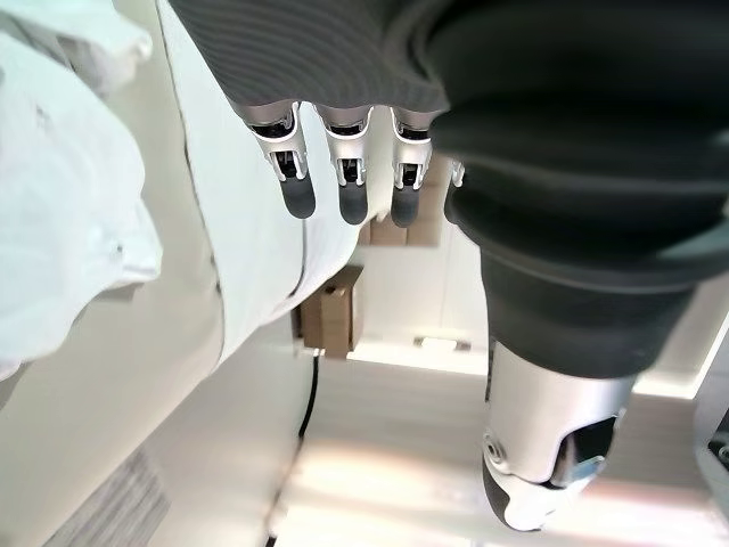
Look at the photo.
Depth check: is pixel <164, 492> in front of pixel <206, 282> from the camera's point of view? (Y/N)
N.
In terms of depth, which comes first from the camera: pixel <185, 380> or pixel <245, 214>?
pixel <185, 380>
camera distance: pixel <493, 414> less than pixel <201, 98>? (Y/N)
Y.
